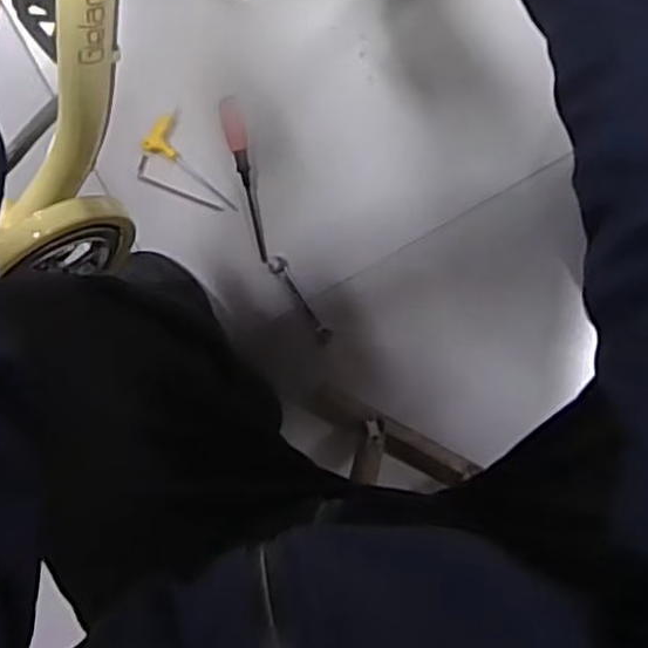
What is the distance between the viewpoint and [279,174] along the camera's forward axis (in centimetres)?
92.9

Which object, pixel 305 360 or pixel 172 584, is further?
pixel 305 360

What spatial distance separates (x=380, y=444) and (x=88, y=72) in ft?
1.788

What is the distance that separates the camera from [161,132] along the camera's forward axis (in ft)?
3.060

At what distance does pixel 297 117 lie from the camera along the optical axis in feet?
2.999

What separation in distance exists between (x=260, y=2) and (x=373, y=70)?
15.4 cm

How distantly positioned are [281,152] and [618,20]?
633mm

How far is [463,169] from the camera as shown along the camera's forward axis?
90.4 cm

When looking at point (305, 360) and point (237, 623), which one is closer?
point (237, 623)

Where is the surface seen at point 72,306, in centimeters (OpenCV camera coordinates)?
(-16.2, -1.2, 49.7)

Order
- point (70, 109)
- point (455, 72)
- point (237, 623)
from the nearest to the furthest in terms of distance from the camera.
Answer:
point (237, 623), point (70, 109), point (455, 72)

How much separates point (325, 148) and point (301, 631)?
69.3 cm

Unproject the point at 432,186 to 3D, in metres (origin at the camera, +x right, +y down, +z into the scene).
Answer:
(0.130, -0.164, 0.916)

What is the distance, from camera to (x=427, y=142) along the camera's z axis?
2.976 feet

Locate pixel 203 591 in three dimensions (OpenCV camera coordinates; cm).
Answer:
(-5.0, 11.0, 33.5)

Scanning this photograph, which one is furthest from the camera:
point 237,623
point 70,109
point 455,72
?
point 455,72

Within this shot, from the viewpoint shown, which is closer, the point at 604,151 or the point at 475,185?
the point at 604,151

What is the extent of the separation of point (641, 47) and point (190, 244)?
70.7 centimetres

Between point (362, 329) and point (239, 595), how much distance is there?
0.619 m

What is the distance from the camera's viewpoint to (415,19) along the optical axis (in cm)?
87.5

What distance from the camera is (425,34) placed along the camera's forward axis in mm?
878

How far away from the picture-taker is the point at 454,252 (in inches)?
35.22

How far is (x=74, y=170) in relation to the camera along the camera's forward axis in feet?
2.174
